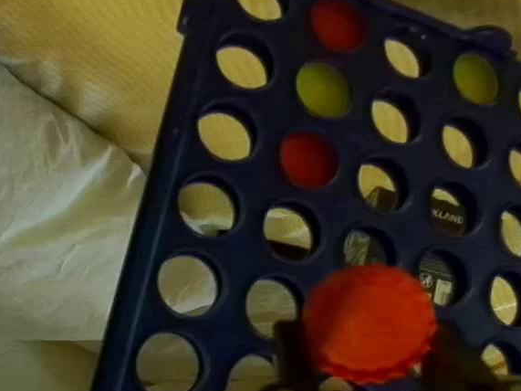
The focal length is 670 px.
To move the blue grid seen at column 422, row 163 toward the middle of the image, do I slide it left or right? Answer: left
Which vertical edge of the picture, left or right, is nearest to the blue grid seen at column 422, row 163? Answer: right
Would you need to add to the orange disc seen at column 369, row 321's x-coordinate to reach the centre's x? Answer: no
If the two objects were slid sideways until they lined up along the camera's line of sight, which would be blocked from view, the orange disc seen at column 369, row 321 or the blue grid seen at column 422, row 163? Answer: the blue grid
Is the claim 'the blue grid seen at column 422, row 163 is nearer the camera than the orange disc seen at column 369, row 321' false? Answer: yes
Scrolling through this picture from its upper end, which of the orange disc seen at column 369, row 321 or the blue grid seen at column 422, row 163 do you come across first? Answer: the blue grid
